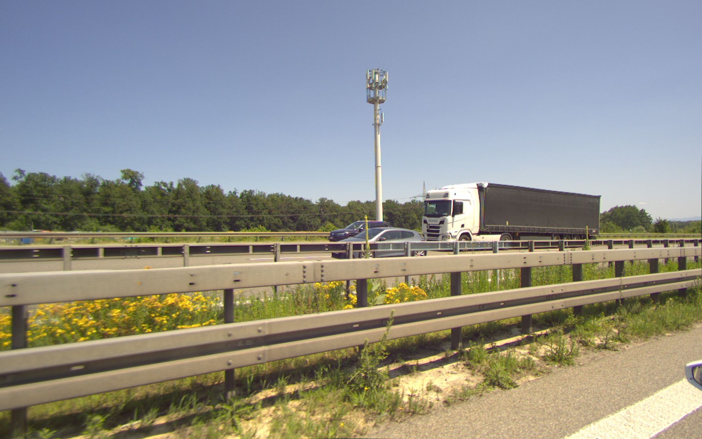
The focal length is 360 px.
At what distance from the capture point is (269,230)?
2715 cm

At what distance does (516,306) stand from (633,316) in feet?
7.73

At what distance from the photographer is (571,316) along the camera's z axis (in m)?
5.36

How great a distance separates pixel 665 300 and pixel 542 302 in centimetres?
400

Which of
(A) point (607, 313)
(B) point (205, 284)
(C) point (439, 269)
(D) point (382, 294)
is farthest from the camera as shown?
(A) point (607, 313)

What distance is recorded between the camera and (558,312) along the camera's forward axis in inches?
225

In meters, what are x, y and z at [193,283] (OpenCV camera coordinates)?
(-1.20, 0.44, 2.69)

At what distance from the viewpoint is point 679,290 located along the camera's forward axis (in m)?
7.66

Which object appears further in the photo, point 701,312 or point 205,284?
point 701,312

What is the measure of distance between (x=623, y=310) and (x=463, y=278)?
2.57 metres

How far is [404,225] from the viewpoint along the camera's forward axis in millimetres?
15348

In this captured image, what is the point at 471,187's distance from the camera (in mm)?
22030

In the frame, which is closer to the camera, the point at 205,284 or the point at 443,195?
the point at 205,284

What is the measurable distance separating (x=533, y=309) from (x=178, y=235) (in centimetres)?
2828

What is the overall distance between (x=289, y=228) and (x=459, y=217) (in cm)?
1694

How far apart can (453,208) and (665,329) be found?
18.7m

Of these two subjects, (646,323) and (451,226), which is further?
(451,226)

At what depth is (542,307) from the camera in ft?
14.9

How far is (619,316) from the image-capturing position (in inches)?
201

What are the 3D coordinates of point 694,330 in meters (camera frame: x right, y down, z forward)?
(4.91, 1.49, 5.19)

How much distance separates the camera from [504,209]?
23555 millimetres

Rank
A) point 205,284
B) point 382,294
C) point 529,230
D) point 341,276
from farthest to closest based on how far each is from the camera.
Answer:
point 529,230 > point 382,294 > point 341,276 > point 205,284

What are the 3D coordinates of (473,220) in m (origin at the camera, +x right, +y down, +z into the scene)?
(7.27, -0.12, 21.91)
